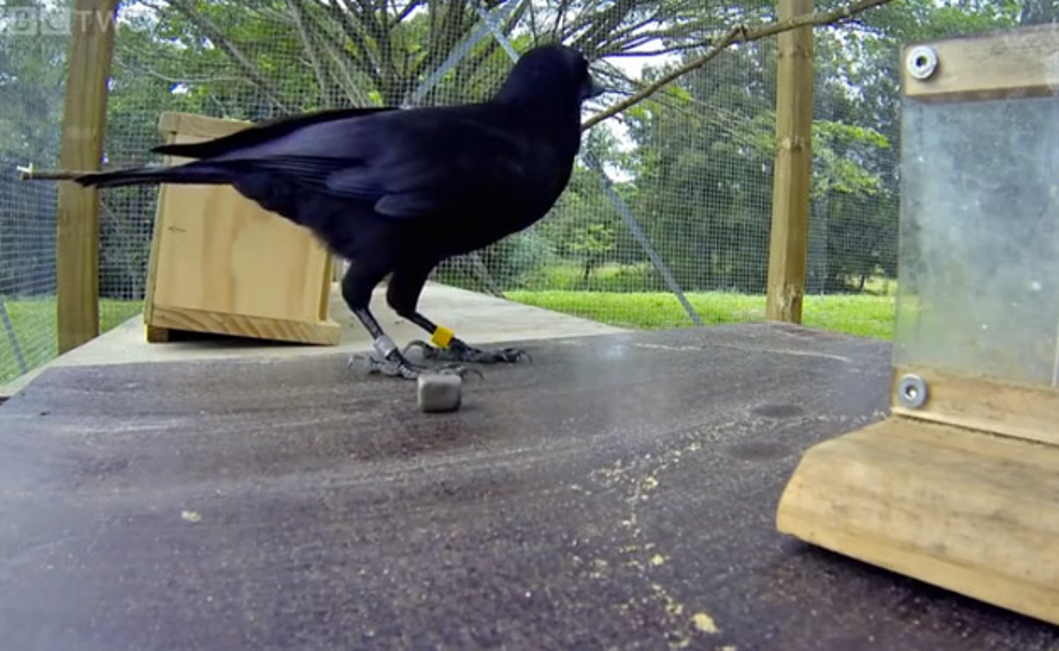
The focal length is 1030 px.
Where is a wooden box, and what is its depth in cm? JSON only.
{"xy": [232, 260], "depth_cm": 83.8}
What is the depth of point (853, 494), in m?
0.360
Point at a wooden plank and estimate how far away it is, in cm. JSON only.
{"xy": [248, 326], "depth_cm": 84.1}
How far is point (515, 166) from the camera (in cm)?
71.6
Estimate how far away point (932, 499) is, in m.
0.351
